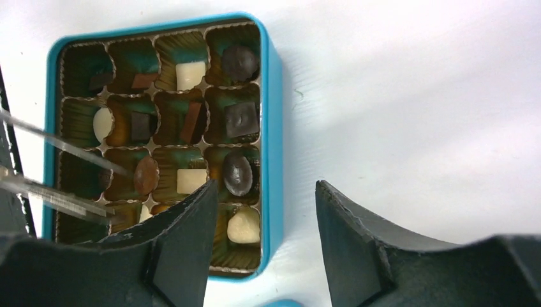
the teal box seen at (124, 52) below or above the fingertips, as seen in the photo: above
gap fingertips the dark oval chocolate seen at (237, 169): 0.07 m
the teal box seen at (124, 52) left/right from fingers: 0.12 m left
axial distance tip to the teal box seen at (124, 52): 0.13 m
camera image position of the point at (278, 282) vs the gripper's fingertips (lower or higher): lower
